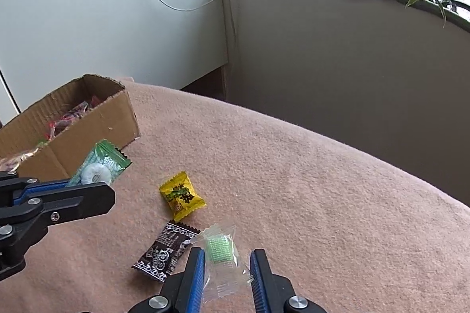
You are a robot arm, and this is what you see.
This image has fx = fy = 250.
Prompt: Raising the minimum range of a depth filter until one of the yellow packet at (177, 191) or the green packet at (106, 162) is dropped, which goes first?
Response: the green packet

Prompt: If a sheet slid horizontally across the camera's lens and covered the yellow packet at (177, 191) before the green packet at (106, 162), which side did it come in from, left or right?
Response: right

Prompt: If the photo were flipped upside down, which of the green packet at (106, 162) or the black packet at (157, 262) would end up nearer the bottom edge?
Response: the green packet

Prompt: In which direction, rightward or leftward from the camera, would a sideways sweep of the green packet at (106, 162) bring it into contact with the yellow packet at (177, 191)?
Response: rightward

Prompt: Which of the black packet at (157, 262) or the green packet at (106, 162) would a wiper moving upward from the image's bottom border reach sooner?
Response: the black packet

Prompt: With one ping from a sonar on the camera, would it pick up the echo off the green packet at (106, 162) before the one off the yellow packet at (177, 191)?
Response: yes

